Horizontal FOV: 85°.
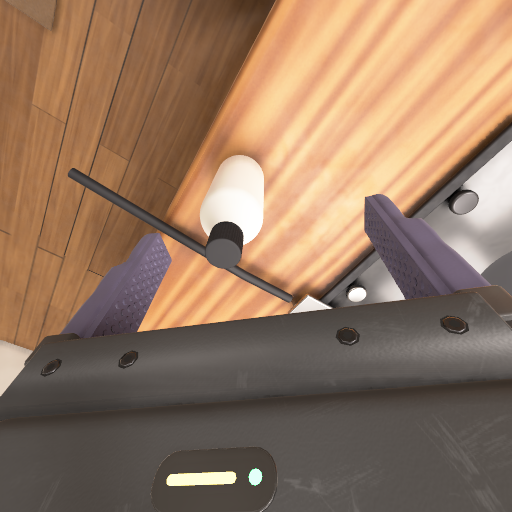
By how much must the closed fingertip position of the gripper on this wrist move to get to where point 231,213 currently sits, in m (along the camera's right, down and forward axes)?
(-0.025, -0.026, 0.109)

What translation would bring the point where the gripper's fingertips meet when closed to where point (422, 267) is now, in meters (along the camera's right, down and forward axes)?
(0.051, 0.018, -0.063)

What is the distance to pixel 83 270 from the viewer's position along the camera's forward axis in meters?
1.638

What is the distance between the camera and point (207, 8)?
0.961 m

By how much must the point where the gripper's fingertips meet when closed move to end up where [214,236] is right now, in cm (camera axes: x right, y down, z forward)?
(-3.8, -0.3, 8.2)

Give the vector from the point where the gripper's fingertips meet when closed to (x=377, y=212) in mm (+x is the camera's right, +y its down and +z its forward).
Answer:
(52, -6, -29)

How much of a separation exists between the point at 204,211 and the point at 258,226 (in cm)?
5.7

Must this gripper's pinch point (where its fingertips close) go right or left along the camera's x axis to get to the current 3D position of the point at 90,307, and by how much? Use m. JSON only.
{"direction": "left", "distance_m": 0.066}

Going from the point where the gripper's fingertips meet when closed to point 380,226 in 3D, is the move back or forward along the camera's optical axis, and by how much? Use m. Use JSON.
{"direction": "back", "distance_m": 0.033}

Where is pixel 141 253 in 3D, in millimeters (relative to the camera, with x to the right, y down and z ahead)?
(-57, -1, 137)

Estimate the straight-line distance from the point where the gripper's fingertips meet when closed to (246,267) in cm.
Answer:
34.3

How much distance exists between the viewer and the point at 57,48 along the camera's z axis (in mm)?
1038

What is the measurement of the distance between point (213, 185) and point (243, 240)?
0.083 metres

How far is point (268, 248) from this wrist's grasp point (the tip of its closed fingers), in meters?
0.317

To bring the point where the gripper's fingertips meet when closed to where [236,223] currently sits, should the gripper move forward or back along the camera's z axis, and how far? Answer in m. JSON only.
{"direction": "forward", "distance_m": 0.106}

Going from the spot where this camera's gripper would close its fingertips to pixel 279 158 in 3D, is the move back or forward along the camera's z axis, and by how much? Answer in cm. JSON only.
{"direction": "forward", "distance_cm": 23.2}

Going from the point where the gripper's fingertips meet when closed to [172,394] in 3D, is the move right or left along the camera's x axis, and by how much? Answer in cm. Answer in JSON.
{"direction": "left", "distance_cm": 1.9}

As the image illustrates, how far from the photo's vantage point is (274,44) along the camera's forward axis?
0.314 metres

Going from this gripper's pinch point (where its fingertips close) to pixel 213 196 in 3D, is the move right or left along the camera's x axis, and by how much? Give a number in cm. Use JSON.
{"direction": "left", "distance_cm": 4.4}

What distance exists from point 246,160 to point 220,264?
0.591ft
